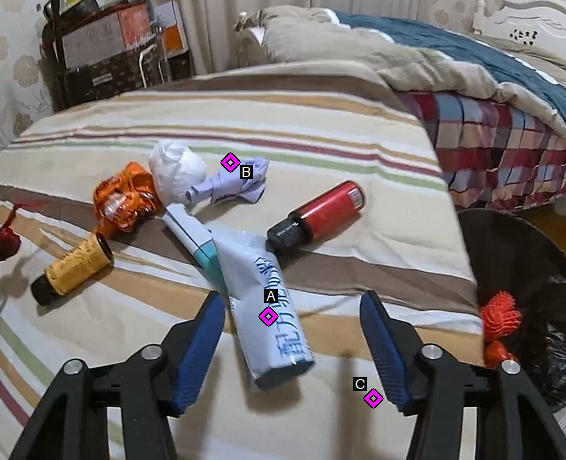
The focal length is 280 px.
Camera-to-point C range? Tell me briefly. The camera is separated from point C by 0.114 metres.
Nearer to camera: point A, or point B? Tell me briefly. Looking at point A and point B, the camera sits closer to point A.
